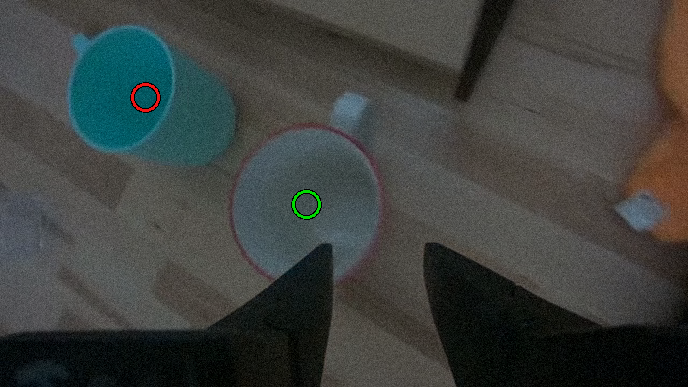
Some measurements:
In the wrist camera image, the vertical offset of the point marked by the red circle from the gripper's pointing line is 3 centimetres up.
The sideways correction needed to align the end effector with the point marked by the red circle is 17 centimetres left.
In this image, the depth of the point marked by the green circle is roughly 20 centimetres.
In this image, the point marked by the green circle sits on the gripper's left.
